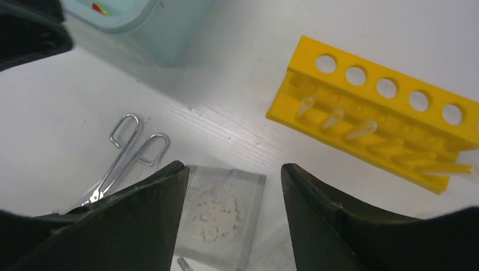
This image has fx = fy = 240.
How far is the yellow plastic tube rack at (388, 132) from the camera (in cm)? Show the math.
Real span ≈ 22.6 cm
Opposite edges: (287, 72), (462, 150)
Apparent span = √((462 − 287)² + (150 − 72)²) = 192 px
Depth = focal length × real span ÷ apparent span = 240 × 22.6 ÷ 192 = 28.2 cm
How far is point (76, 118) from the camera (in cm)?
35.6
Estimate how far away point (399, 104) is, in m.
0.232
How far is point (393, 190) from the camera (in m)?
0.305
